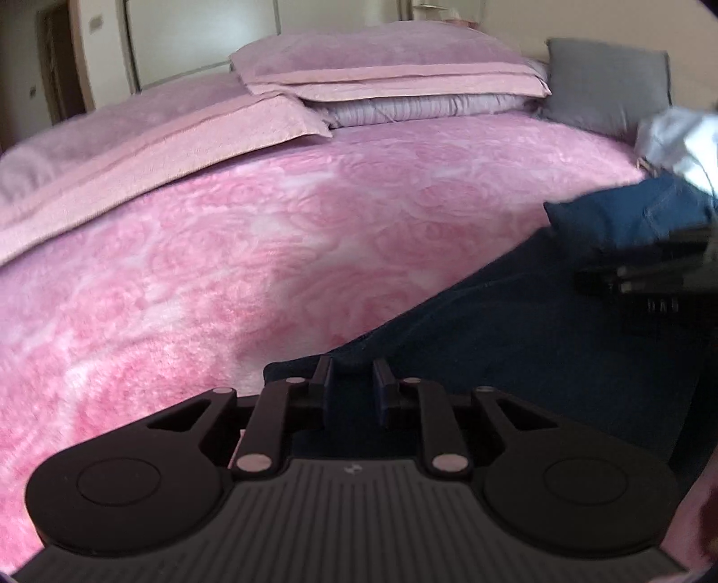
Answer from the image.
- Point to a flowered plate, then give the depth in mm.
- I'd need a view that shows the flowered plate, and this one doesn't.
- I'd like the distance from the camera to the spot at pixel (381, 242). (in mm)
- 294 mm.
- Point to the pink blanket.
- (225, 251)
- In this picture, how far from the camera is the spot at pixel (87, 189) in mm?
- 363 mm.
